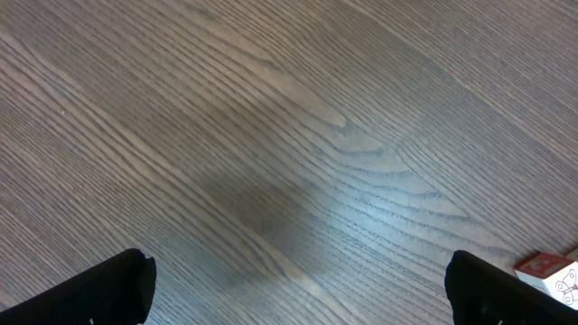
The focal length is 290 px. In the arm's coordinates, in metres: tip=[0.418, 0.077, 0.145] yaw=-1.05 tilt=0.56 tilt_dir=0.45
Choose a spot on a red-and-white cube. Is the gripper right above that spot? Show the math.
Red-and-white cube: at (546, 271)
Where the gripper would land: (279, 221)
Offset right in the image ~ 0.205 m
Offset up in the image ~ -0.034 m
Image right, in the arm's axes = (cos(yaw), sin(yaw)) = (cos(-1.05), sin(-1.05)) = (0.498, -0.867)
Image up, in the arm's axes = (-sin(yaw), cos(yaw)) = (0.867, 0.498)
Move = offset right * image right + offset up * image up = 0.205 * (0.498, -0.867) + (-0.034) * (0.867, 0.498) = (0.073, -0.195) m
New position = tip + move = (0.418, 0.077) + (0.073, -0.195) = (0.491, -0.118) m
Distance to move = sqrt(0.073**2 + (-0.195)**2) = 0.208 m
Lined up (within 0.02 m)? 0.208 >= 0.02, so no
